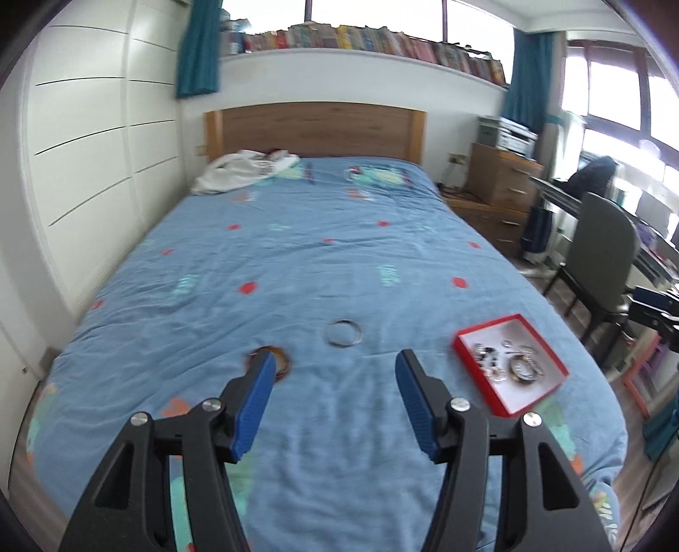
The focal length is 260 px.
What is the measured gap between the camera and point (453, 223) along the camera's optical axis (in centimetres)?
104.3

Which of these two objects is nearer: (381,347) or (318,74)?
(381,347)

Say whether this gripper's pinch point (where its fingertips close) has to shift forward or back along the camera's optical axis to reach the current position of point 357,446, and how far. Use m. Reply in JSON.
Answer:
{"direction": "forward", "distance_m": 0.196}

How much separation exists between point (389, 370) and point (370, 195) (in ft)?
3.217

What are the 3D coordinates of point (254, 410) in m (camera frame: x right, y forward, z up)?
(-0.030, 0.085, -0.046)

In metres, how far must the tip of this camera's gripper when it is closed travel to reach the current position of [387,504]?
0.292

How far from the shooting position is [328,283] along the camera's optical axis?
24.61 inches

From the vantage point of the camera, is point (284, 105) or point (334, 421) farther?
point (284, 105)

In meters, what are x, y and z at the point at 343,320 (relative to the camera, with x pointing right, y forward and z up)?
(0.015, 0.525, -0.070)

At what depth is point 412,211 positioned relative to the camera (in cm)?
109.3

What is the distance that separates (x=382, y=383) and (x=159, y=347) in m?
0.440

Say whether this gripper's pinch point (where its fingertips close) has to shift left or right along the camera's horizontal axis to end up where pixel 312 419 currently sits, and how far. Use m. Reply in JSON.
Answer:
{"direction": "left", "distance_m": 0.036}

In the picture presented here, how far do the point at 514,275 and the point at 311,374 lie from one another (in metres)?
0.730

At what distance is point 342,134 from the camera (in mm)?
1587

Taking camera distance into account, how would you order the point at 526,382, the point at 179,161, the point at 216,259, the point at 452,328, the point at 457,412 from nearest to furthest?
the point at 457,412
the point at 526,382
the point at 452,328
the point at 216,259
the point at 179,161

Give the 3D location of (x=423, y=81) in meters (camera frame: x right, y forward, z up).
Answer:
(0.639, 1.391, 1.494)

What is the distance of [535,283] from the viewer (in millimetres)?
1578

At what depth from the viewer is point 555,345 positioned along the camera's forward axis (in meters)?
0.454

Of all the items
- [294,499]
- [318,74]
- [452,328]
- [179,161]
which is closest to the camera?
[294,499]

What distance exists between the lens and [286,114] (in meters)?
1.480

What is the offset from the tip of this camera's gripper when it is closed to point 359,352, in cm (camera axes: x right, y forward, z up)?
(4.2, 33.4, -8.6)

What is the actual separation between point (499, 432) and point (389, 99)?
2001mm

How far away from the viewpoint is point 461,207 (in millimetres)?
1599

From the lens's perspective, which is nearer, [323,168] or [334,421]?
[334,421]

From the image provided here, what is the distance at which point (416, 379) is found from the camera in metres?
0.092

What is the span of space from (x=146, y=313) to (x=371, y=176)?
1.276m

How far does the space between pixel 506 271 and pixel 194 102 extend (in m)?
2.171
